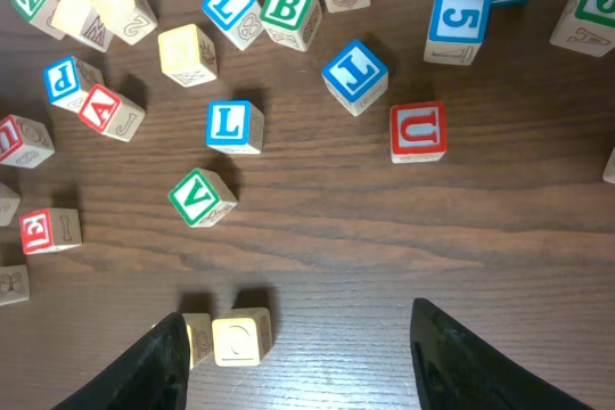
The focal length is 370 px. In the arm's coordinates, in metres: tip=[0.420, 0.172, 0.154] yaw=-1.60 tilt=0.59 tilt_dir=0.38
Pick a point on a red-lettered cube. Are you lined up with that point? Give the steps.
Red-lettered cube: pixel (21, 141)
Where the gripper would land: (350, 281)
Gap right in the image ≈ -0.253 m
Gap up in the image ≈ 0.103 m
Image right, in the arm's axes = (cos(yaw), sin(yaw)) = (cos(-1.60), sin(-1.60)) = (-0.029, -1.000)
Image up, in the arm's axes = (-sin(yaw), cos(yaw)) = (1.000, -0.029)
Move = gap right * image right + gap up * image up = -0.253 * (-0.029, -1.000) + 0.103 * (1.000, -0.029) = (0.110, 0.250) m
Target = tip + move = (0.420, 0.172) + (0.110, 0.250) = (0.530, 0.422) m
Distance to move = sqrt(0.110^2 + 0.250^2) = 0.273 m
Lined up (within 0.02 m)? 0.273 >= 0.02, so no
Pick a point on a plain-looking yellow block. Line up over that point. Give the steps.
Plain-looking yellow block: pixel (243, 329)
Where the gripper would land: (350, 281)
Gap right in the image ≈ -0.064 m
Gap up in the image ≈ -0.030 m
Image right, in the arm's axes = (cos(yaw), sin(yaw)) = (cos(-1.60), sin(-1.60)) = (-0.029, -1.000)
Image up, in the arm's axes = (-sin(yaw), cos(yaw)) = (1.000, -0.029)
Move = gap right * image right + gap up * image up = -0.064 * (-0.029, -1.000) + (-0.030) * (1.000, -0.029) = (-0.028, 0.065) m
Target = tip + move = (0.420, 0.172) + (-0.028, 0.065) = (0.392, 0.237) m
Distance to move = sqrt((-0.028)^2 + 0.065^2) = 0.071 m
Lined up before moving (within 0.02 m)? 0.071 >= 0.02, so no
